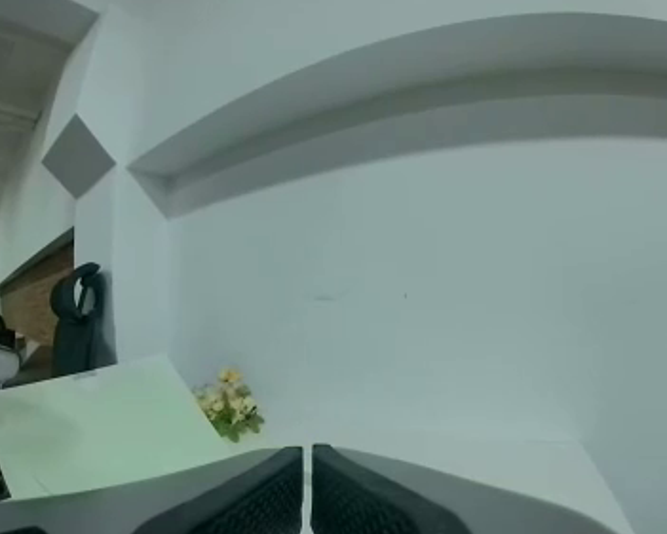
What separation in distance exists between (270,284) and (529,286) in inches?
21.81

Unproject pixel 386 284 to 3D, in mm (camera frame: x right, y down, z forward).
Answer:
(108, 34, 579)

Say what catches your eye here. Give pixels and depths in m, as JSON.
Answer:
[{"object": "pale tabletop", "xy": [86, 420], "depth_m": 0.279}]

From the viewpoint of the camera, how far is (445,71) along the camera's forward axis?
516 mm

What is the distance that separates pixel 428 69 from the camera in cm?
51.5

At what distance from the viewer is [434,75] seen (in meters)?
0.53

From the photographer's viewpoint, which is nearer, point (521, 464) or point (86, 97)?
point (521, 464)

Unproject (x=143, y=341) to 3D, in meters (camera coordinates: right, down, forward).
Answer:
(-0.587, 0.218, 0.756)

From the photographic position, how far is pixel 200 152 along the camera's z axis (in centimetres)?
77.3

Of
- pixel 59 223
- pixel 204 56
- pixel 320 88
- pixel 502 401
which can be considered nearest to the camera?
pixel 502 401

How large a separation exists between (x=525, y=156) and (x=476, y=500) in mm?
599

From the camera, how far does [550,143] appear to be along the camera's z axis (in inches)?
18.41

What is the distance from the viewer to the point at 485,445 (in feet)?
1.46

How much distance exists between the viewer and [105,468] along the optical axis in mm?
252

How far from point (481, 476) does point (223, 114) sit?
2.869ft

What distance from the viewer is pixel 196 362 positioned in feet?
2.60

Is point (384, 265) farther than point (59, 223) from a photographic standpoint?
No

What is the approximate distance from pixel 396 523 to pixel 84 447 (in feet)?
1.40
